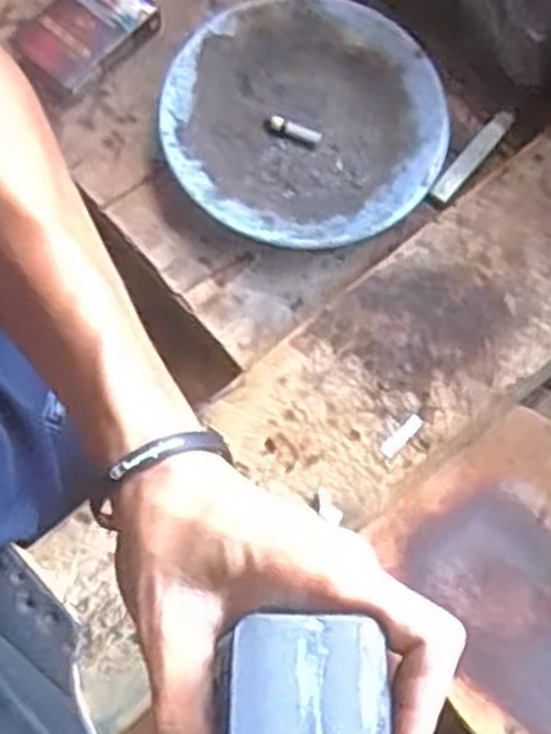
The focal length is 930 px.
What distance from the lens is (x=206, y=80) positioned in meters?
0.681

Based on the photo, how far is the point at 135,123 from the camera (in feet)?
2.232

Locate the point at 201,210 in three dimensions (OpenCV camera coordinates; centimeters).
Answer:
(-5.0, -10.5, 65.2)

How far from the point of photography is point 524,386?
61.3cm

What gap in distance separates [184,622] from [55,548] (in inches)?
11.33

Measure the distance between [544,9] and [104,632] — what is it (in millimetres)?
492

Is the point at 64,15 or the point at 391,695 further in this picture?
the point at 64,15

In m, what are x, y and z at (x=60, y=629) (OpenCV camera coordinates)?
(-0.129, 0.157, 0.541)

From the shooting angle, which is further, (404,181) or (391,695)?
(404,181)

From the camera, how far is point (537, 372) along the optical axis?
0.613 m

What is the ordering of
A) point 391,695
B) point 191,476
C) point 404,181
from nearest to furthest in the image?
point 391,695 → point 191,476 → point 404,181

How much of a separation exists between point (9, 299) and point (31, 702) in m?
0.262

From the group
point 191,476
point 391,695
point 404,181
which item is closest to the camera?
point 391,695

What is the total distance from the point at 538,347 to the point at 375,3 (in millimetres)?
270

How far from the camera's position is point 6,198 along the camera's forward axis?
384mm

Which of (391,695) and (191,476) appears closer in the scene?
(391,695)

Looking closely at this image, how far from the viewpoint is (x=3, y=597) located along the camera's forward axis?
543 millimetres

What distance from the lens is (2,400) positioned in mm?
531

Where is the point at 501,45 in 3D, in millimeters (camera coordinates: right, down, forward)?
(155, -218, 663)

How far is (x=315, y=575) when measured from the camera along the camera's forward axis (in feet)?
0.952

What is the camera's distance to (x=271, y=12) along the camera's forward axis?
0.688 metres

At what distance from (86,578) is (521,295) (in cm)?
34.0

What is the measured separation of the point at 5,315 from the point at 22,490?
19.5 cm
